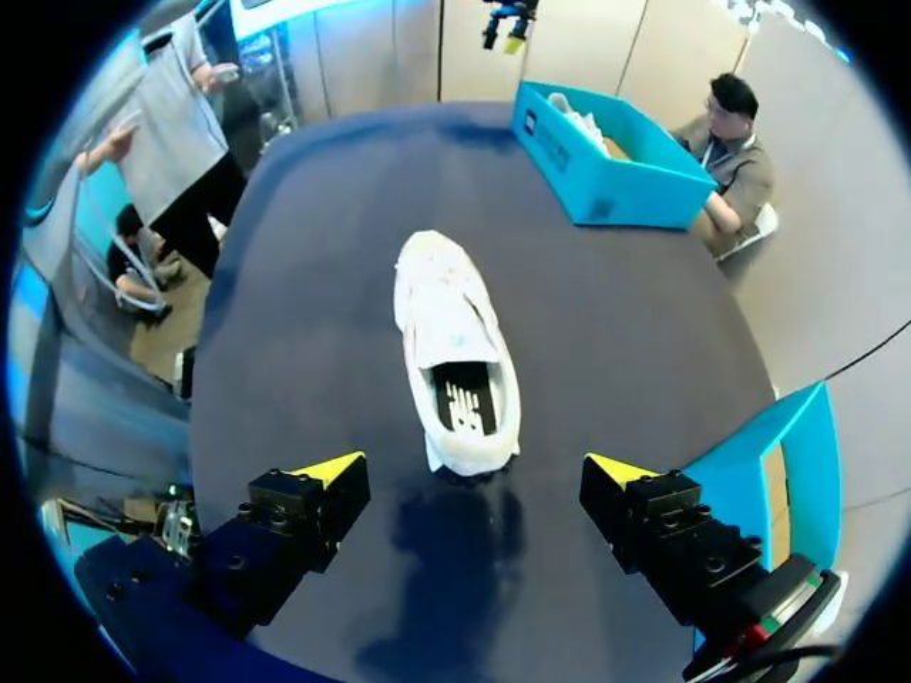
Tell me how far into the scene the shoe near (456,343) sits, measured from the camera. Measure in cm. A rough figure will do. 24 cm
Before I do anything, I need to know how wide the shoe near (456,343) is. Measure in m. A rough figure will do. 0.09 m
